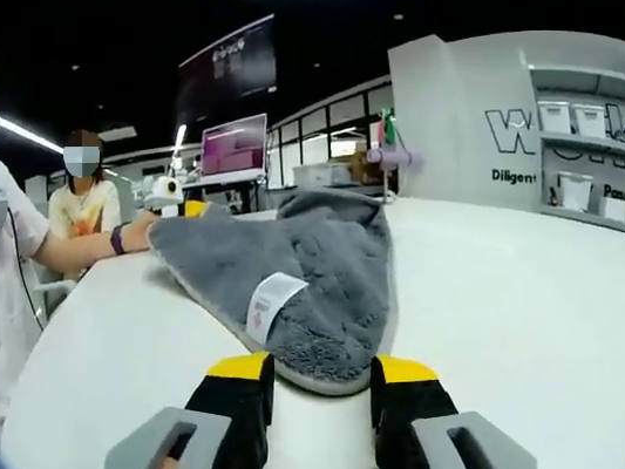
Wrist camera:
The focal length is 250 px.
Of the surface at (142, 297) and the surface at (217, 405), the one nearer the lens is the surface at (217, 405).
From the surface at (374, 191) to the surface at (308, 392) it is 280.7 cm.
Looking at the surface at (131, 229) and the surface at (374, 191), what sits nearer the lens is the surface at (131, 229).
The camera sees the surface at (446, 375) at a depth of 10.6 cm.
